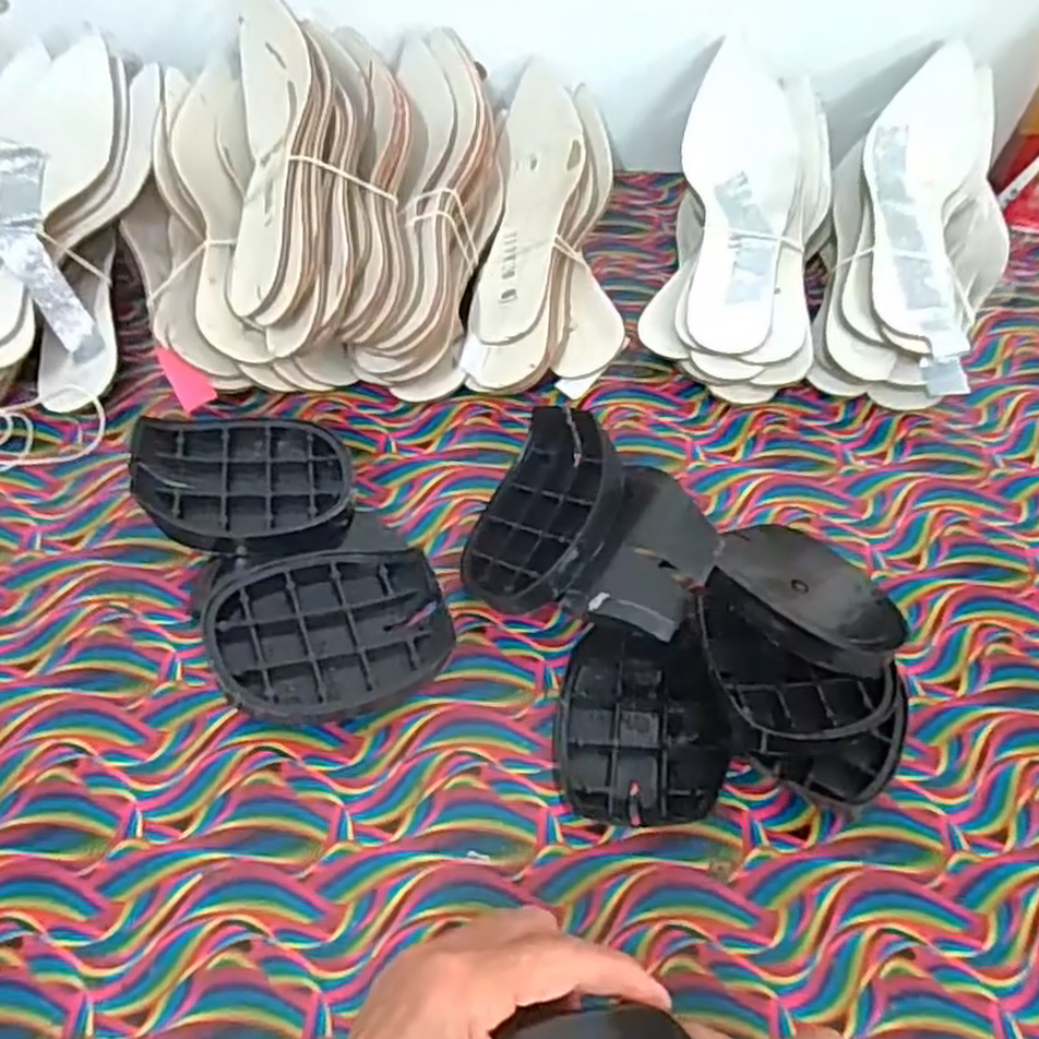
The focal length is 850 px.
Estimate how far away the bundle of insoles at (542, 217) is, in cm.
60.4
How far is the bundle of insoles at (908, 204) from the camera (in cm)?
61.5
